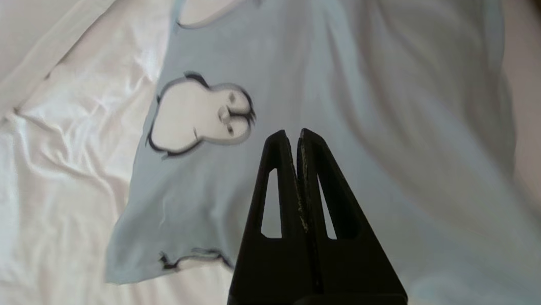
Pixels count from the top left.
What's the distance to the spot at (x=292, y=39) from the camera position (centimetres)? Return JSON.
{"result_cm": 24.8}
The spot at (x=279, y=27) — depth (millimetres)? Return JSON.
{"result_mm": 254}
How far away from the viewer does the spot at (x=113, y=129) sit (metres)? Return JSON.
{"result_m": 0.574}
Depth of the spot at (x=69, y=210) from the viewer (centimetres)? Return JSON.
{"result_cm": 53.8}
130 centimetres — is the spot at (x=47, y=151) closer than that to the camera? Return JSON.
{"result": true}
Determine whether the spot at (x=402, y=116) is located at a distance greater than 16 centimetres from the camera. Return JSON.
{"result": true}
